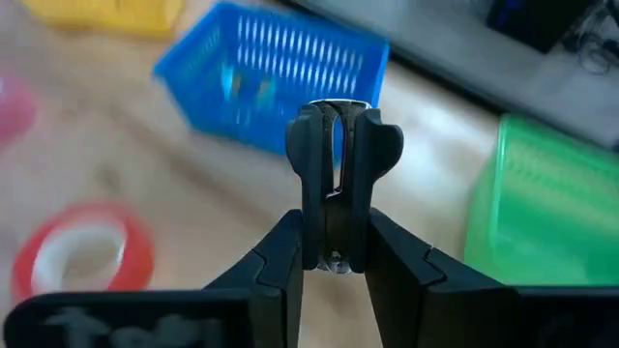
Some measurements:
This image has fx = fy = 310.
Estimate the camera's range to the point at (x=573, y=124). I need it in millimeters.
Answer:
298 millimeters
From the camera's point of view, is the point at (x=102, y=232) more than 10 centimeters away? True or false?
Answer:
true
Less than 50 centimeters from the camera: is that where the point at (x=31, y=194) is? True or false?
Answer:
true
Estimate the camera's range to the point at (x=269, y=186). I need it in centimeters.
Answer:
23.6 centimeters
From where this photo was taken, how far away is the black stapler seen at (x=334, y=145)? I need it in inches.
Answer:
3.5 inches
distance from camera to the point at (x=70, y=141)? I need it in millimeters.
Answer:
236 millimeters
